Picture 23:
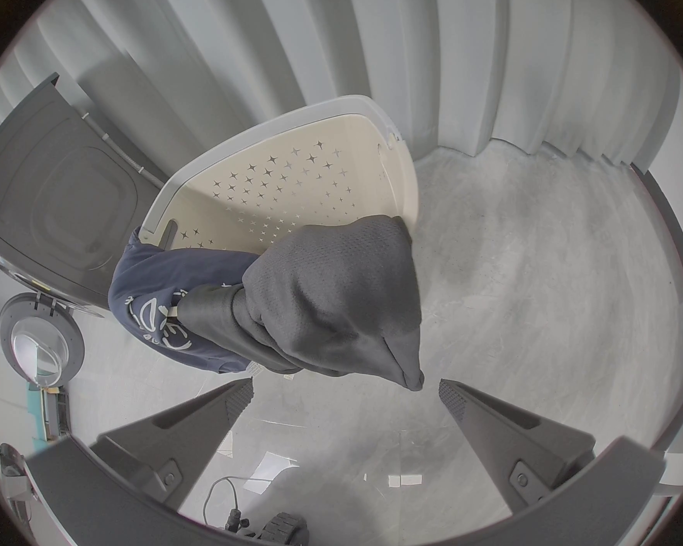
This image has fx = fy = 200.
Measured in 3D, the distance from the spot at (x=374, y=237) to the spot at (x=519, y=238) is twenty-three inches.
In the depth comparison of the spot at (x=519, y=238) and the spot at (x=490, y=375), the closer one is the spot at (x=490, y=375).
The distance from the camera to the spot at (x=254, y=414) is seventeen inches.
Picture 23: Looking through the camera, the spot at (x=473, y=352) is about fourteen inches away.
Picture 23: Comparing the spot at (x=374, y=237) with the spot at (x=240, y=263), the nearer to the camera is the spot at (x=374, y=237).
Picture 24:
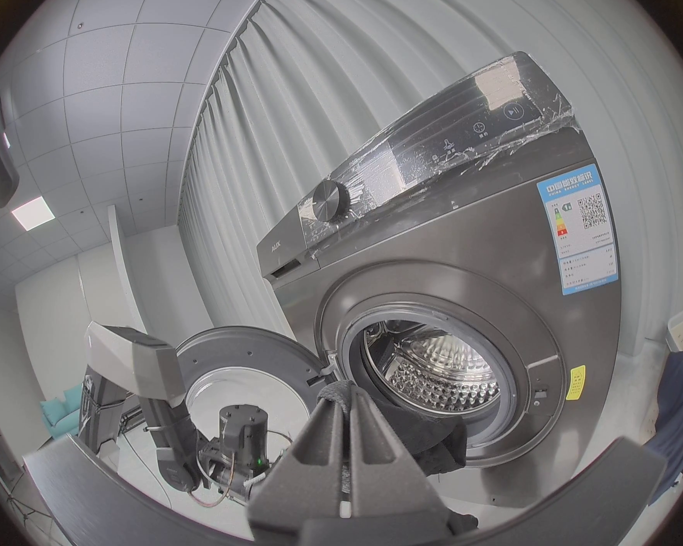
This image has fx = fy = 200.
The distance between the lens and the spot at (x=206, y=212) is eighty-two inches.
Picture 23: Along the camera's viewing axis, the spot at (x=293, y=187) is fourteen inches out.
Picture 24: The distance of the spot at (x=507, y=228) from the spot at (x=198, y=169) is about one hundred fifteen inches.
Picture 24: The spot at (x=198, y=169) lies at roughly seventy-nine inches from the camera.
